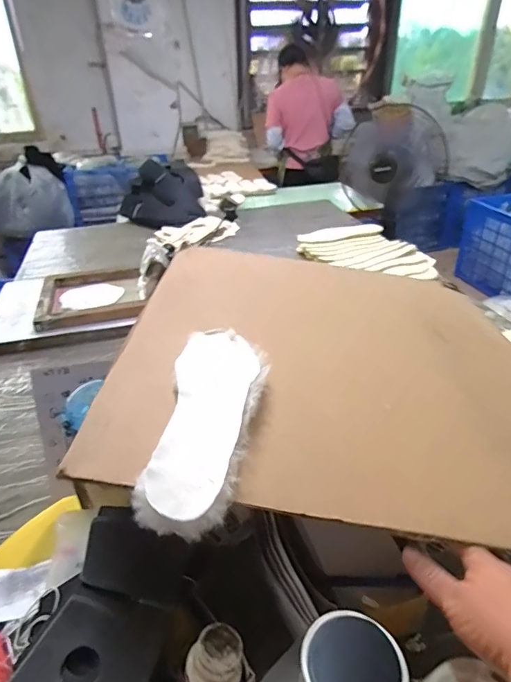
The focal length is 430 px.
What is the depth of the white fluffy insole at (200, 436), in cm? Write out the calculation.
Opposite edges: (234, 330), (167, 535)
Physical span ≈ 20.6 cm
Apparent span = √((234 − 167)² + (535 − 330)²) = 216 px
Distance = focal length × physical span / apparent span = 430 × 20.6 / 216 = 41.0 cm
